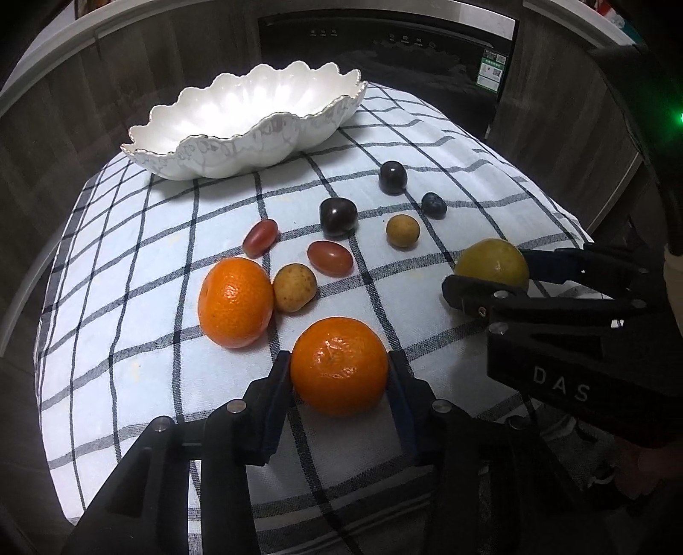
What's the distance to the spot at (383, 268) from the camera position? 0.166 metres
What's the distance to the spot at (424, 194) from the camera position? 0.206 metres
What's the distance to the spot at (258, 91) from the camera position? 0.301 metres
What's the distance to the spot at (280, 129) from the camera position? 0.166 metres
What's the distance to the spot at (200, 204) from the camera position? 0.207 metres
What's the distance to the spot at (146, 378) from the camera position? 0.124 metres
